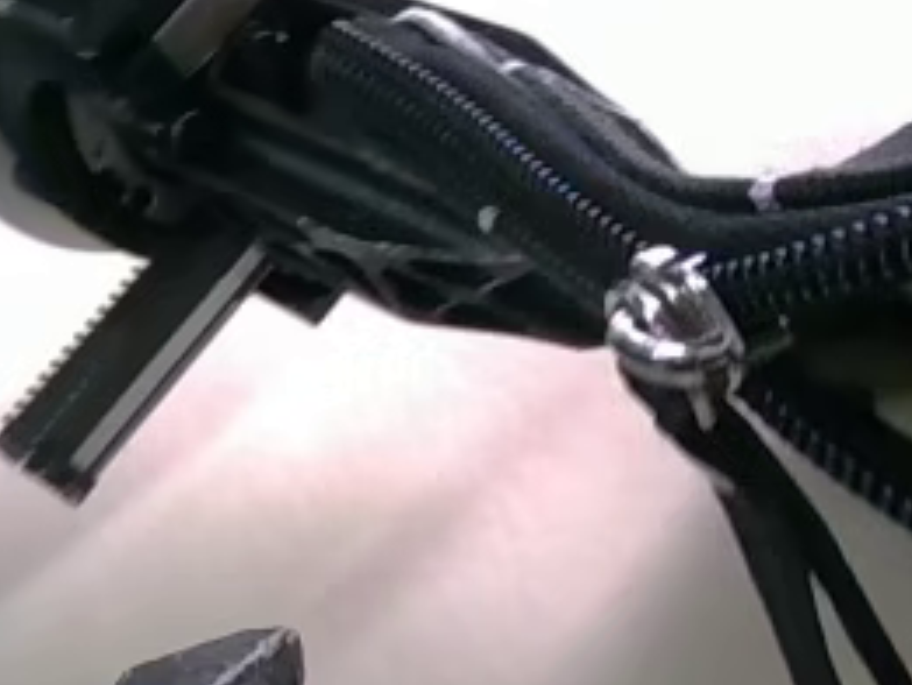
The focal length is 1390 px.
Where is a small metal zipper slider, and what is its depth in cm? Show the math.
Position in the image: (676, 337)
Opposite edges: (618, 284), (744, 373)
Apparent size = sqrt((744 - 618)^2 + (373 - 284)^2) = 154 px
True size: about 1.1 cm
Distance from the camera = focal length * true size / apparent size = 1390 * 1.1 / 154 = 9.9 cm
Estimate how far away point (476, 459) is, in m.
0.22
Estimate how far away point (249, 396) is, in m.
0.26
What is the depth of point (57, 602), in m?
0.26
